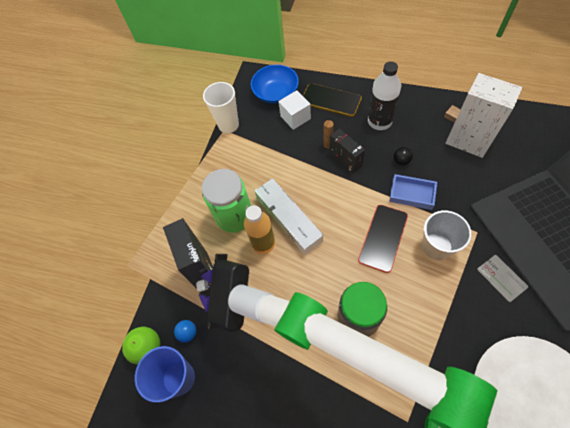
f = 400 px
[request] Along the viewing direction, how far away is the bottle at 259,230? Use inches. Reply in plain English.
[reply] The range from the camera to the bottle at 259,230 is 31.2 in.
[request] Give me the direct distance from the box at 289,217 to the bottle at 259,230. Use inches. Reply in plain English.
[reply] The segment joining the box at 289,217 and the bottle at 259,230 has a length of 4.5 in.
[request] which one closer to camera, the box at 289,217 or the surface at 191,374? Reply in plain English.
[reply] Comparing how far the box at 289,217 and the surface at 191,374 are from the camera, the nearer is the surface at 191,374.
[request] what's the real distance the ball at 403,156 to the cup at 223,111
Use inches. Reply in plain English.
[reply] Straight-line distance, the ball at 403,156 to the cup at 223,111: 17.0 in.
[request] How far is the surface at 121,280 located from the surface at 283,67? Use inches. Reply in plain English.
[reply] The vector from the surface at 121,280 to the surface at 283,67 has a length of 42.0 in.
[request] Which object lies further away from the lens, the surface at 102,66 or the surface at 229,268? Reply in plain English.
[reply] Between the surface at 102,66 and the surface at 229,268, the object deeper in the scene is the surface at 102,66.
[request] Between the ball at 403,156 and the surface at 283,67, which is nearer the lens? Reply in plain English.
[reply] The nearer to the camera, of the surface at 283,67 and the ball at 403,156, is the ball at 403,156.
